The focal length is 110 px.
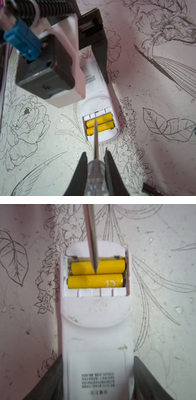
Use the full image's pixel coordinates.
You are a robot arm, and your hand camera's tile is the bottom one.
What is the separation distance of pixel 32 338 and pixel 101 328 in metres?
0.066

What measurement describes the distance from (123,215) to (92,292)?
0.077 metres

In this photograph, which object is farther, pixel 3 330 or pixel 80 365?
pixel 3 330

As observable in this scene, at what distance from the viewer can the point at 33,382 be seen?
0.328 feet

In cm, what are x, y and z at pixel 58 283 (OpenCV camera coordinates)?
(-3.7, -1.6, 10.1)

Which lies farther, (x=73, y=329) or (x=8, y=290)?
(x=8, y=290)

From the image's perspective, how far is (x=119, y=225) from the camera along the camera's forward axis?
0.333 feet

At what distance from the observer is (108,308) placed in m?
0.081

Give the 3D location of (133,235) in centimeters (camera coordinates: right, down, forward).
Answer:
(3.3, -5.8, 10.1)

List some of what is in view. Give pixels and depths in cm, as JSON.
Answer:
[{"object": "screwdriver", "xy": [91, 238], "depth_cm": 5.9}]

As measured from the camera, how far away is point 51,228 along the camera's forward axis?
0.337 feet

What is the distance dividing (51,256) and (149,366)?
129 millimetres

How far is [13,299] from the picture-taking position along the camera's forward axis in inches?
4.01

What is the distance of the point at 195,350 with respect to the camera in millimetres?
97

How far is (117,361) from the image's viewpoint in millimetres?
80

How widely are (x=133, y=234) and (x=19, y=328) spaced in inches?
5.22

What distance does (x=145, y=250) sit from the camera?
10.0 centimetres

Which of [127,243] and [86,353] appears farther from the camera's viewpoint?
[127,243]
